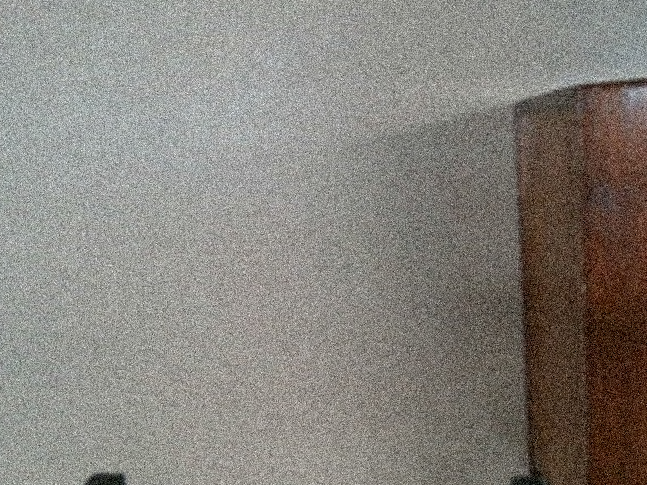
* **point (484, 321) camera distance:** 23.2 inches
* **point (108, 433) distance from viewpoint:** 25.6 inches
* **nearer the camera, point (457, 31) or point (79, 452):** point (457, 31)
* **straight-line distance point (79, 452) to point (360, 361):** 11.8 inches
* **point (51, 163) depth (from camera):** 24.1 inches
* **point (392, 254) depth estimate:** 23.2 inches
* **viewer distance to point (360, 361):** 24.0 inches
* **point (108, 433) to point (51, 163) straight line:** 10.5 inches
